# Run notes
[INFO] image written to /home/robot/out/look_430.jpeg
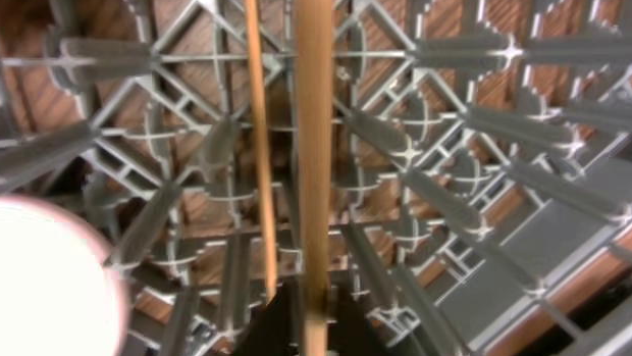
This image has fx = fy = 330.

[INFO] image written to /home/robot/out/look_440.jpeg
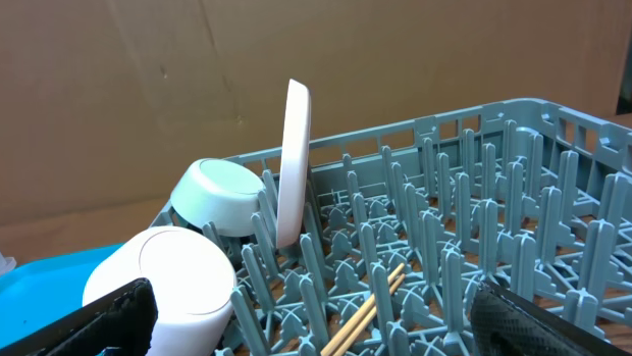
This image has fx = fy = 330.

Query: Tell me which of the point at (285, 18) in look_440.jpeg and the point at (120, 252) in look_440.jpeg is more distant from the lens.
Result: the point at (285, 18) in look_440.jpeg
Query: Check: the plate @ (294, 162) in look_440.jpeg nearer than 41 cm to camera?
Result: yes
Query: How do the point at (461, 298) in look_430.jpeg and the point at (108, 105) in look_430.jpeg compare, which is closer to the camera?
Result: the point at (108, 105) in look_430.jpeg
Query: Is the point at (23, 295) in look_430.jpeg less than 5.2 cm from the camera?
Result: no
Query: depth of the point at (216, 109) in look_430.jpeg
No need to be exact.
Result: 19 cm
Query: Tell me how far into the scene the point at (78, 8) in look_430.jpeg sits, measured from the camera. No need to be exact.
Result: 16 cm
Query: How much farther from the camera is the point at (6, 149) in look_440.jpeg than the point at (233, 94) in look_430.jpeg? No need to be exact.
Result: 45 cm
